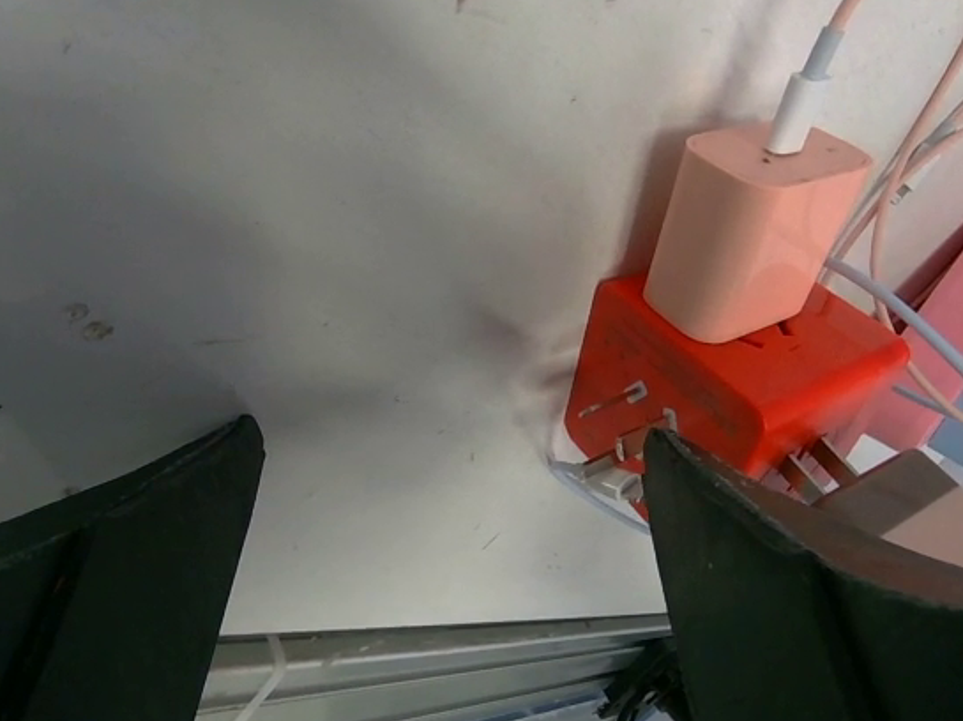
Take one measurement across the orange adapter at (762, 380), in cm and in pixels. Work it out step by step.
Real span ≈ 7.6 cm
Edge pixels: (576, 368), (879, 389)
Span in pixels = √((879 - 576)² + (389 - 368)²) = 304 px
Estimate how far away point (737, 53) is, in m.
0.161
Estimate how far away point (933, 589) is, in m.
0.065
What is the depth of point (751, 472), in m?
0.155
